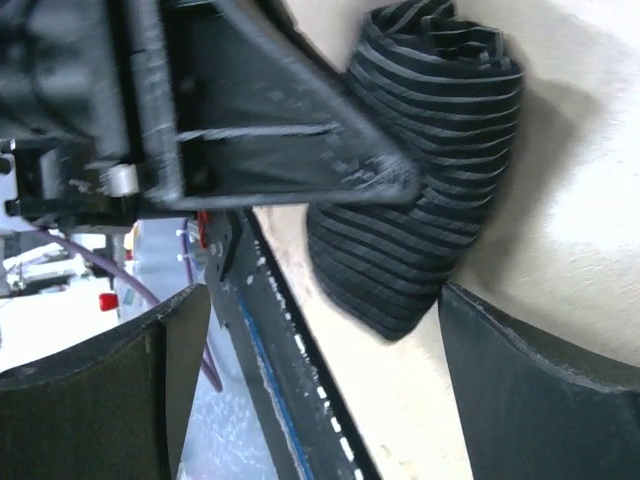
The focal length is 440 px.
Which lies at a shorter distance from the camera: the spot at pixel (530,78) or the spot at pixel (627,387)? Use a full sentence.
Comparing the spot at pixel (530,78) and the spot at pixel (627,387), the smaller distance from the camera belongs to the spot at pixel (627,387).
How far back from the lens is the spot at pixel (286,353)? Use a full sentence.
From the lens, the spot at pixel (286,353) is about 306 millimetres away.
I'd like the distance from the camera to the spot at pixel (562,54). Use a full sentence.
Looking through the camera, the spot at pixel (562,54) is about 124 millimetres away.
How far does the spot at pixel (561,325) lie from the point of view of this shot? Use a full sentence.
The range from the camera to the spot at pixel (561,325) is 131 millimetres.
depth of the spot at pixel (604,90)
Use a full sentence.
The spot at pixel (604,90) is at a depth of 115 millimetres.
